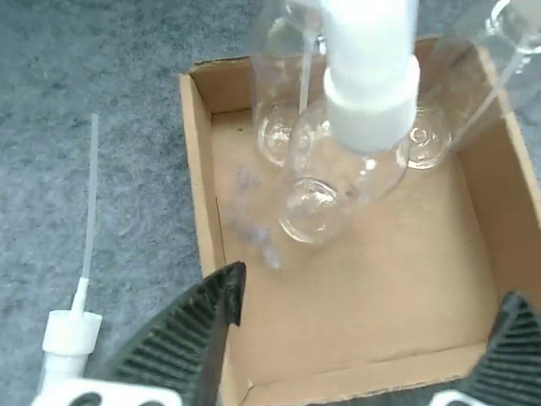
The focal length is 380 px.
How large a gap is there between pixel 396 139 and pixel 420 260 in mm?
123

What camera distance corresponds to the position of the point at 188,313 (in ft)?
0.316

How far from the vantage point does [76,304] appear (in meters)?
0.179

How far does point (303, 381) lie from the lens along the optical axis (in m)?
0.178

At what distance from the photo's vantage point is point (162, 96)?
22.2 centimetres

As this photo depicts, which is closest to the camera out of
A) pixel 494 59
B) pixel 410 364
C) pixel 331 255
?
pixel 494 59

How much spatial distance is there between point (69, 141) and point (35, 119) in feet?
0.081

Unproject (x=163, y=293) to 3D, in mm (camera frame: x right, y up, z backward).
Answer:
(-60, -46, -196)

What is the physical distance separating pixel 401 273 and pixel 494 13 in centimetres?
12.5

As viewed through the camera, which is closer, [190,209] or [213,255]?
[213,255]

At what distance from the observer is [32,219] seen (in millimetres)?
202

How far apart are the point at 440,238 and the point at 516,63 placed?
10.0 centimetres

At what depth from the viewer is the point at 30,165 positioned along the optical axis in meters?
0.209

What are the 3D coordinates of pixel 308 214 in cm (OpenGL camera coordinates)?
(1.6, -0.6, -20.7)

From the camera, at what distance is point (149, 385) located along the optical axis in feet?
0.249

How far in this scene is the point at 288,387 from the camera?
0.171 meters

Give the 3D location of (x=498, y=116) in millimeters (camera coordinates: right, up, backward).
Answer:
(96, 38, -168)

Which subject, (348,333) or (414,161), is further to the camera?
(414,161)

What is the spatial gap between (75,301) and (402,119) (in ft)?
0.548

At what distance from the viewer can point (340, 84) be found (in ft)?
0.288

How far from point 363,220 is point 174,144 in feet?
0.374

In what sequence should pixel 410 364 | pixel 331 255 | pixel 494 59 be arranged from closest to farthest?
pixel 494 59
pixel 410 364
pixel 331 255
